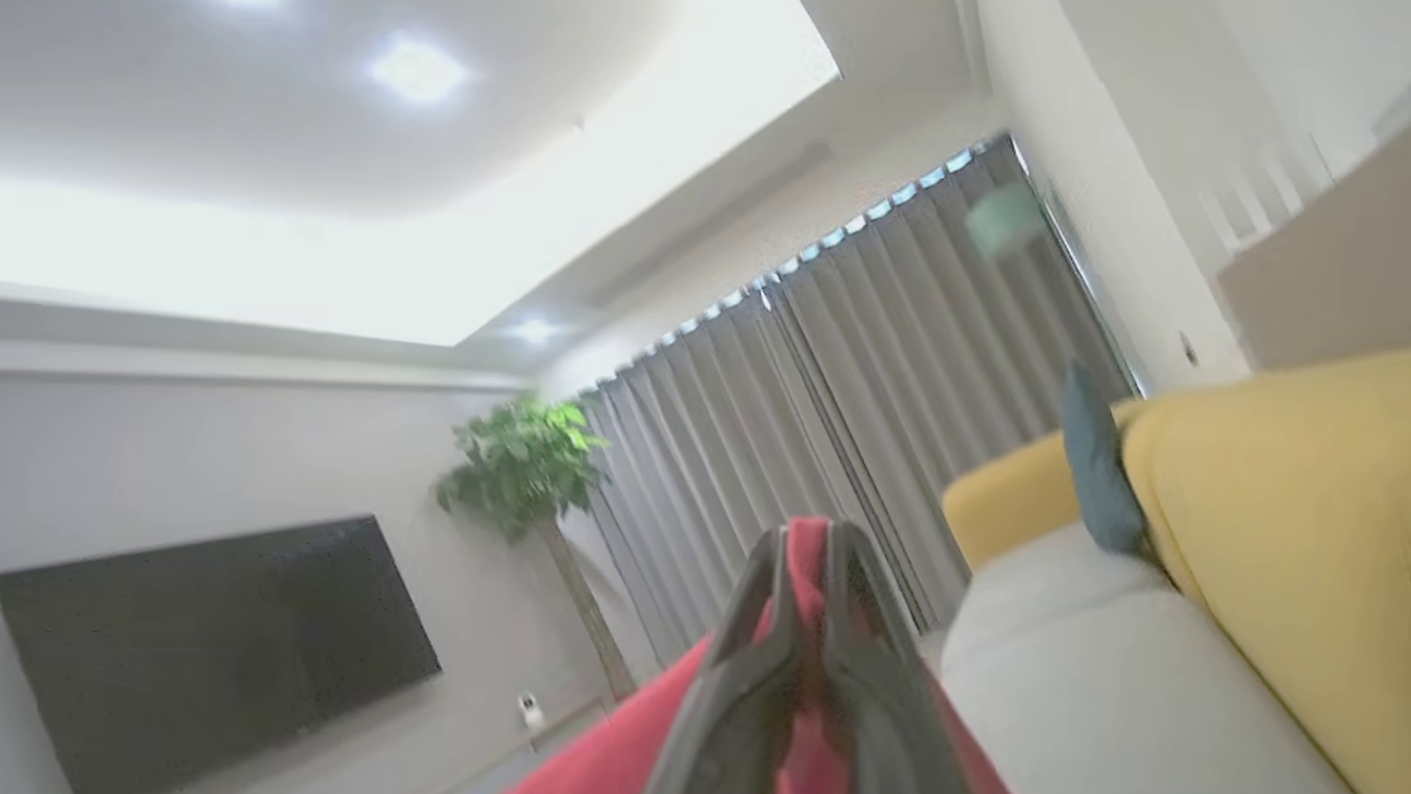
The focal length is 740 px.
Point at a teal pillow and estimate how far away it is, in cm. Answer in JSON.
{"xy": [1094, 468], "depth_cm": 180.3}
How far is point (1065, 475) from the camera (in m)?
2.753
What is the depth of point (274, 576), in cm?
256.3
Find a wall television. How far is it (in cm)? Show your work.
Position in the image: (205, 655)
Edge pixels: (36, 704), (390, 552)
Span in the image = √((390 - 36)² + (704 - 552)²) = 385 px
True span ≈ 120.6 cm
Depth = focal length · true span / span in the image = 740 · 120.6 / 385 = 231.8 cm
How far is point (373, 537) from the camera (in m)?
2.987
